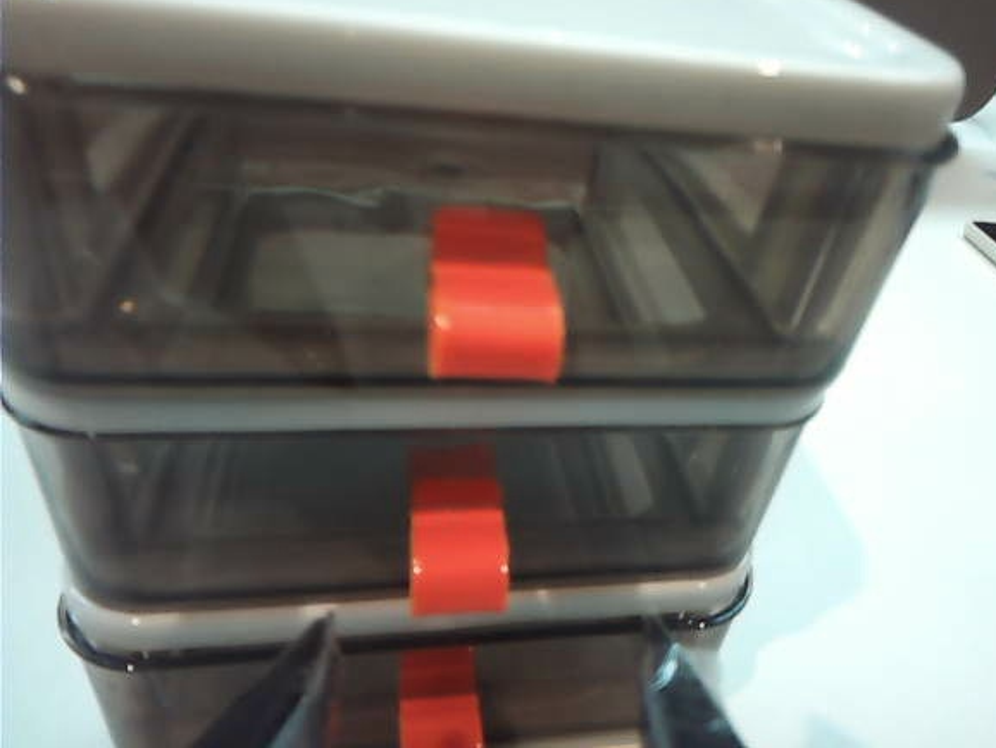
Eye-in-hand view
Say whether the arm needs to shift left or right to align with the drawer at (x=328, y=292).
Left
What's the forward offset of the drawer at (x=328, y=292) from the fingertips along the tool axis?
1.2 inches
Vertical offset of the drawer at (x=328, y=292) w.r.t. gripper axis, tool frame.
Up by 1.3 inches
